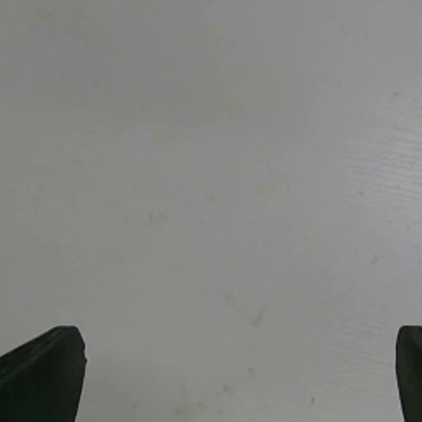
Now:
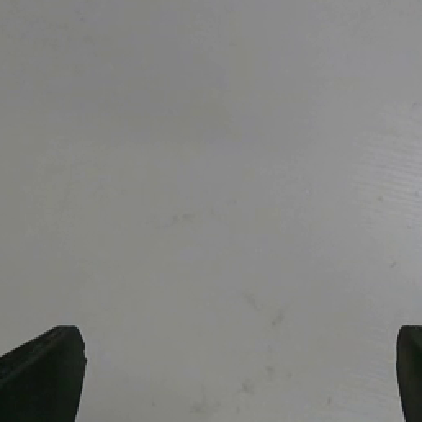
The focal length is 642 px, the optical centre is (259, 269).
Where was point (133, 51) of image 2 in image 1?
[103, 45]
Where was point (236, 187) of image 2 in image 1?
[213, 183]
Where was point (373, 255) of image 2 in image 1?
[355, 251]
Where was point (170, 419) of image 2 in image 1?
[152, 421]
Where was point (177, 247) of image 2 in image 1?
[154, 247]
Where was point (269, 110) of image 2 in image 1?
[245, 103]
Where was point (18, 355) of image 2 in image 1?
on the gripper
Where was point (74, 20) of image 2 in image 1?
[41, 13]
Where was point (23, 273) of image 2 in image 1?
out of view
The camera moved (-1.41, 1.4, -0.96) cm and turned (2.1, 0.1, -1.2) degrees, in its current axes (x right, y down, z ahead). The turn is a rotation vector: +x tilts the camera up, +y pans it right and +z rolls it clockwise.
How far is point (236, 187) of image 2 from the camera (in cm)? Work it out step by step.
Match in image 1: (213, 183)
Lens distortion: small
Corrected for the turn = (213, 183) rotated by (-2.1, -0.1, 1.2) degrees = (214, 206)
Shift in x = 214 - 236 = -22 px
Pixels from centre = 214 - 259 = -45 px
Depth = (focal length * move right - pixels from centre * move ahead) / shift = (642 * (-1.41) - (-45) * (-0.96)) / (-22) = (-905.22 - 43.2) / (-22) = -948.42 / (-22) = 43.1 cm
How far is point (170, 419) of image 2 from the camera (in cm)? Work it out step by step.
Match in image 1: (152, 421)
Lens distortion: small
Corrected for the turn = (152, 421) rotated by (-2.1, -0.1, 1.2) degrees = (146, 444)
Shift in y = 444 - 419 = 25 px
Pixels from centre = 444 - 269 = 175 px
Depth = (focal length * move down - pixels from centre * move ahead) / shift = (642 * 1.4 - 175 * (-0.96)) / 25 = (898.8 - (-168)) / 25 = 1066.8 / 25 = 42.7 cm
